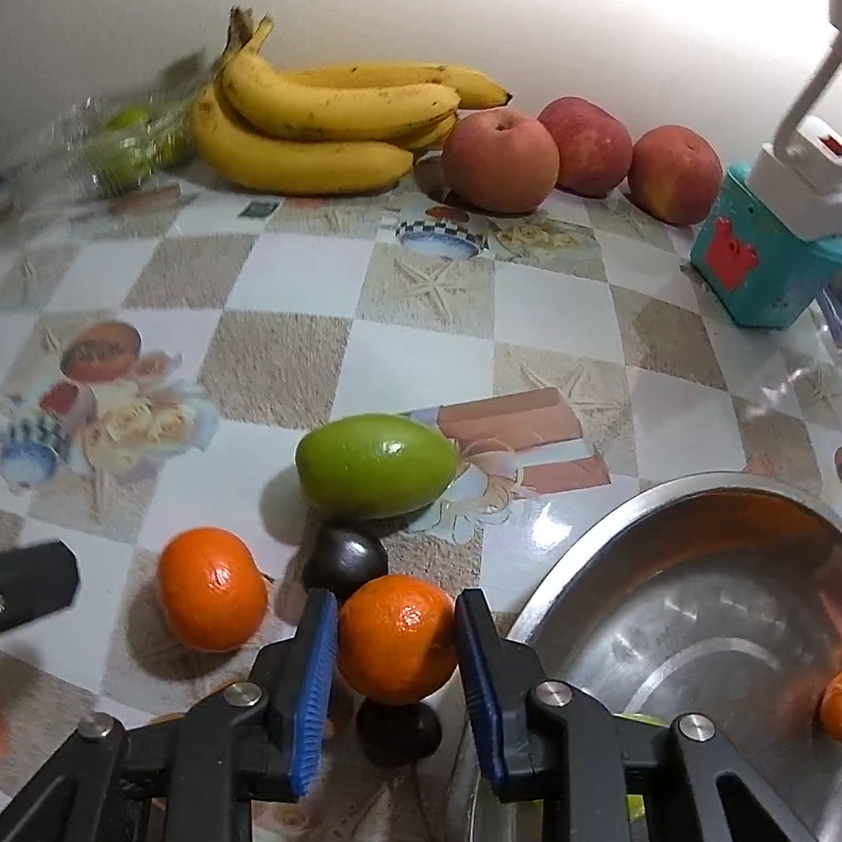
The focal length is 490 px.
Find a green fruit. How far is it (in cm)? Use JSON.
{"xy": [368, 465], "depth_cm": 15.6}
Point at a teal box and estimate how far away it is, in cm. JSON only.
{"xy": [764, 272], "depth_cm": 20.1}
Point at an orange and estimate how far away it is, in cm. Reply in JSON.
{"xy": [399, 622], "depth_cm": 12.2}
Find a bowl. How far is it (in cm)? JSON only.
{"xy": [719, 597], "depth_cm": 16.7}
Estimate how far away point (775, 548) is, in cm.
16.3
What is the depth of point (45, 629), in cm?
15.6
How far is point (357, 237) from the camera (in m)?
0.249
